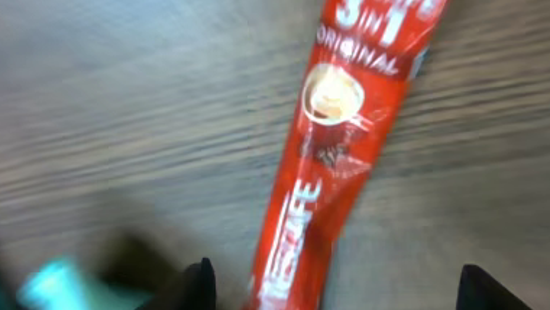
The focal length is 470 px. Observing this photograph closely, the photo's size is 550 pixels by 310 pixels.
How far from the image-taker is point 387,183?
14.4 cm

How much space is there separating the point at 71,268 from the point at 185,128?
0.056m

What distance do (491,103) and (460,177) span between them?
0.080 ft

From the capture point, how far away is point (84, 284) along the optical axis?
0.162m

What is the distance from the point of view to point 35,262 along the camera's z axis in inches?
8.08

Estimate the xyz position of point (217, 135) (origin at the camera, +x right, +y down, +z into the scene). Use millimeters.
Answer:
(-18, -7, 155)

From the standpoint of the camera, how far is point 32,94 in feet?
0.562

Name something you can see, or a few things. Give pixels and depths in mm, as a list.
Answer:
- red coffee sachet (340, 103): 124 mm

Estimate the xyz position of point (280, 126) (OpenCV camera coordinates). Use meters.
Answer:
(0.002, -0.009, 0.147)

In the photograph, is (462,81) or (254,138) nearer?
(462,81)

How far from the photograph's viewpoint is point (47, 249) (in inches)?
7.89

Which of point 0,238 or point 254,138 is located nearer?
point 254,138

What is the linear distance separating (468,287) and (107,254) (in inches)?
5.72

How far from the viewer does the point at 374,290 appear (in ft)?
0.528

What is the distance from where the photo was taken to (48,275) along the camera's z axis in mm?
158

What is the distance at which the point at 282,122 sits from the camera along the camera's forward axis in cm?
14.6

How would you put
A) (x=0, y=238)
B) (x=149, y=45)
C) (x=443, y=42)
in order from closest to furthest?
(x=443, y=42) < (x=149, y=45) < (x=0, y=238)

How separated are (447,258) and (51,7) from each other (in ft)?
0.490
